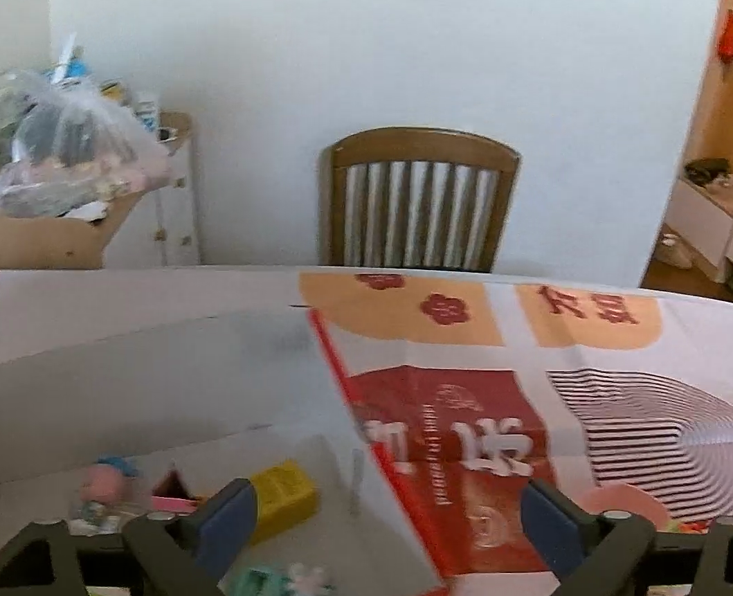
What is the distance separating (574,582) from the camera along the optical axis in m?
0.066

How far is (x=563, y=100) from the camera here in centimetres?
112.6

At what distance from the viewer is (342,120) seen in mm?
1126

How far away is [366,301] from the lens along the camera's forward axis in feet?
1.821

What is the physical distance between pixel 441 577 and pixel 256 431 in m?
0.221

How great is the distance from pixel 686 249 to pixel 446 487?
2.815m

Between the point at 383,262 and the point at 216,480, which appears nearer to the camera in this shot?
the point at 216,480

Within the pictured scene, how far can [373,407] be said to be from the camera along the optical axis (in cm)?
42.0

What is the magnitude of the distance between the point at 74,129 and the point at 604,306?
774 millimetres

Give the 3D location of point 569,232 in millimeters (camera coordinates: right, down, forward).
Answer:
(545, -186, 1323)

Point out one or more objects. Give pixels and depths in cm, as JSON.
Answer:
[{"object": "yellow block", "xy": [285, 501], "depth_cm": 30.3}, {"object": "open box", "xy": [119, 387], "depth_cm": 32.2}, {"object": "teal toy", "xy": [257, 588], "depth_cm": 26.8}]

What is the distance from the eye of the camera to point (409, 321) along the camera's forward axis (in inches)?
21.06

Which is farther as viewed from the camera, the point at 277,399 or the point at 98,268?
the point at 98,268

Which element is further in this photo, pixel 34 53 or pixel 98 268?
pixel 34 53

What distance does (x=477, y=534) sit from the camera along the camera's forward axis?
12.70 inches

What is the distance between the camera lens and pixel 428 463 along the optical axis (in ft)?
1.230

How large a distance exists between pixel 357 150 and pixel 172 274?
62.8 cm

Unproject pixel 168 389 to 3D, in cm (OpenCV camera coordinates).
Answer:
(-13.8, 6.0, 33.7)
